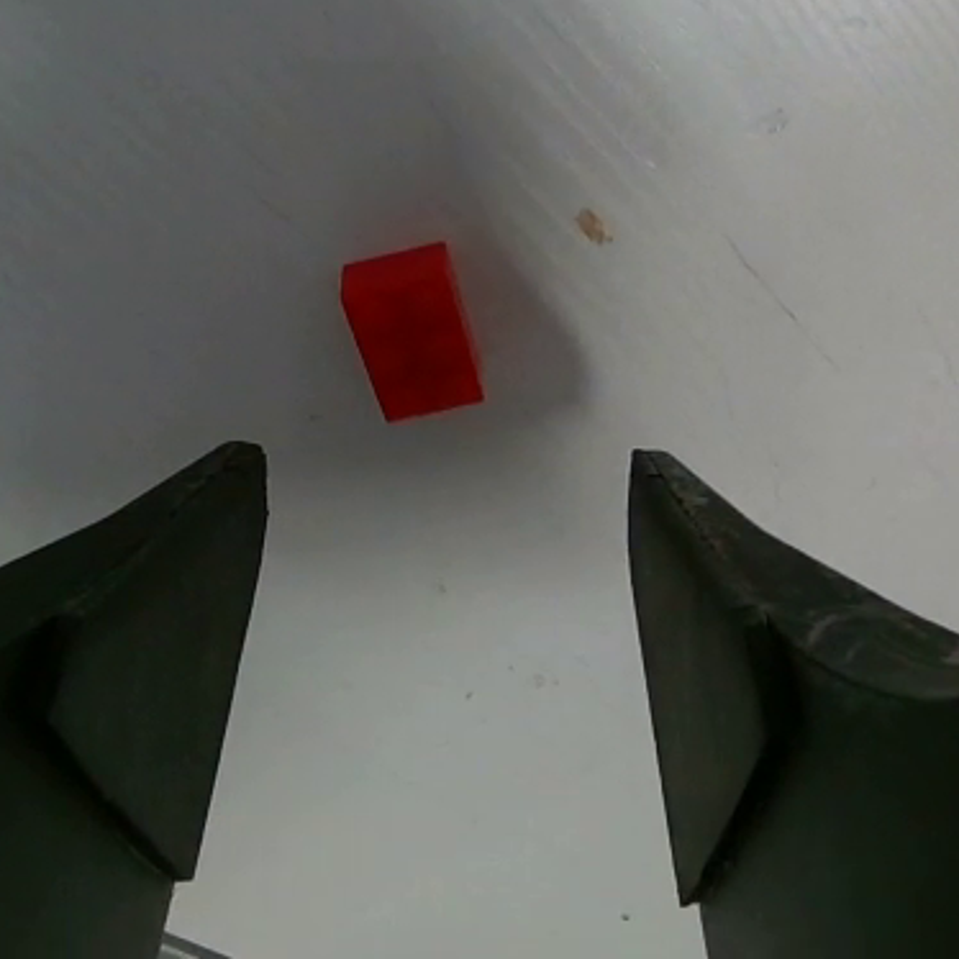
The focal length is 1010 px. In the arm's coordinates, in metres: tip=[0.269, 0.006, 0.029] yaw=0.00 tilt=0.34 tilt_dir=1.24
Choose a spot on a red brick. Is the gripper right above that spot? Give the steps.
Red brick: pixel (411, 332)
Going straight down, the gripper lands at: (437, 424)
Offset right in the image ~ -0.003 m
Offset up in the image ~ 0.017 m
Image right, in the arm's axes = (cos(yaw), sin(yaw)) = (cos(0.00), sin(0.00)) = (1.000, 0.000)
Image up, in the arm's axes = (-sin(yaw), cos(yaw)) = (0.000, 1.000)
Move = offset right * image right + offset up * image up = -0.003 * (1.000, 0.000) + 0.017 * (0.000, 1.000) = (-0.003, 0.017) m
Target = tip + move = (0.269, 0.006) + (-0.003, 0.017) = (0.266, 0.023) m
Distance to move = sqrt((-0.003)**2 + 0.017**2) = 0.017 m
Lined up (within 0.02 m)? 0.017 < 0.02, so yes
